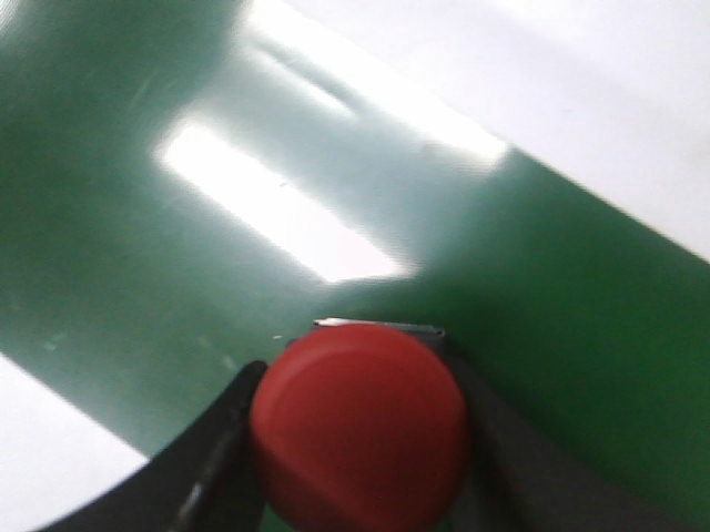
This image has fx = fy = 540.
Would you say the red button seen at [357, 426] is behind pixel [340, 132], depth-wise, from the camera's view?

No

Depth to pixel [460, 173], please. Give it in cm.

18.1

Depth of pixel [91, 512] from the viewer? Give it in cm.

6.5

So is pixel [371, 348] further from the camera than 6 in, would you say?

No

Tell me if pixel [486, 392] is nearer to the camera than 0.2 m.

Yes

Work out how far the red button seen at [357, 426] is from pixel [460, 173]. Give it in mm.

115

